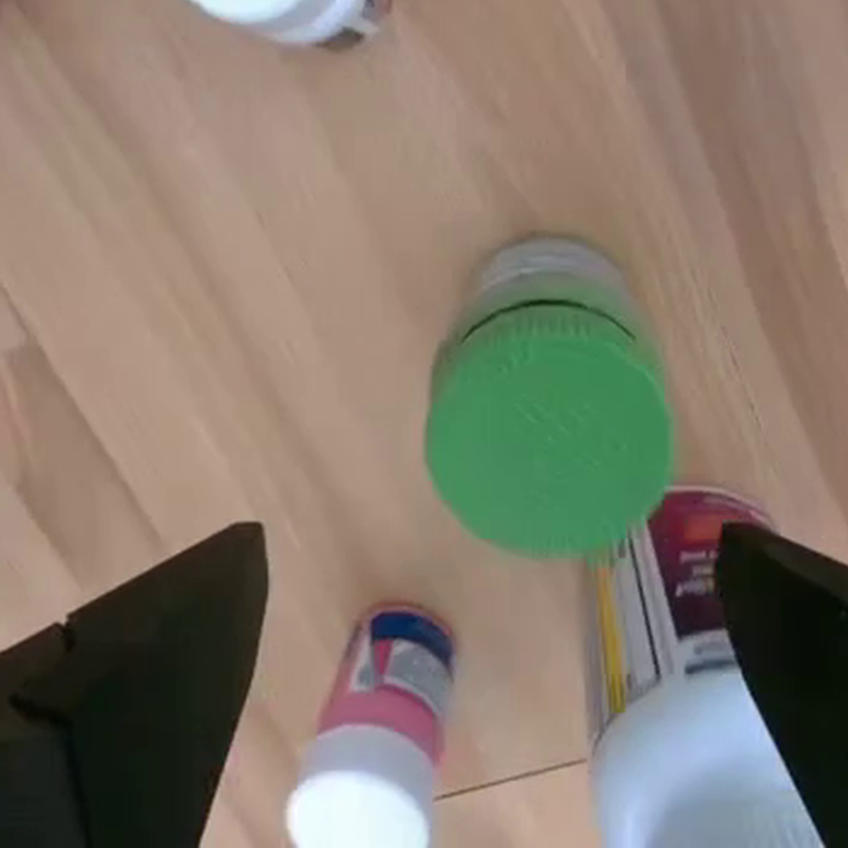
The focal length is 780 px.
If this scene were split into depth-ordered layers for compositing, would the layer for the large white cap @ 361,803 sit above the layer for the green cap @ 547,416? No
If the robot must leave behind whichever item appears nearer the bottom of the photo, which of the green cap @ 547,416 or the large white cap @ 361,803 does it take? The green cap
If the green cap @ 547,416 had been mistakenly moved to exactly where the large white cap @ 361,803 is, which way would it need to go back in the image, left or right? Right
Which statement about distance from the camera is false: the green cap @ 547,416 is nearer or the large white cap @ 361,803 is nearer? The large white cap is nearer
